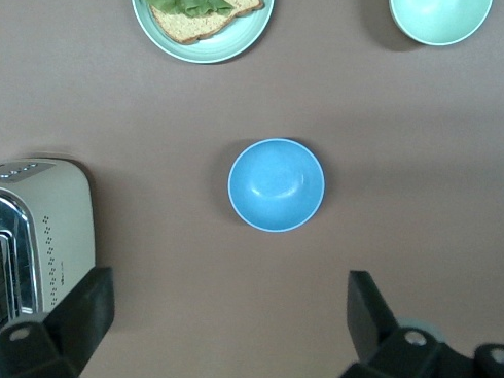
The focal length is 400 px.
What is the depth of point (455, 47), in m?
0.580
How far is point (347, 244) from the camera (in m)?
0.628
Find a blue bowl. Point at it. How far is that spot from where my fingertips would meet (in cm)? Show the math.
Where the fingertips would meet: at (231, 292), depth ≈ 16.4 cm
Blue bowl: at (277, 175), depth ≈ 60.2 cm
Forward = object depth - fingertip depth = 60.2 - 16.4 = 43.8 cm
Right of the fingertips ≈ 4.2 cm
Down from the fingertips ≈ -1.1 cm
Straight-line distance = √(forward² + right² + down²) = √(43.8² + 4.2² + (-1.1)²) = 44.0 cm
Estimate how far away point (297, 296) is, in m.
0.641
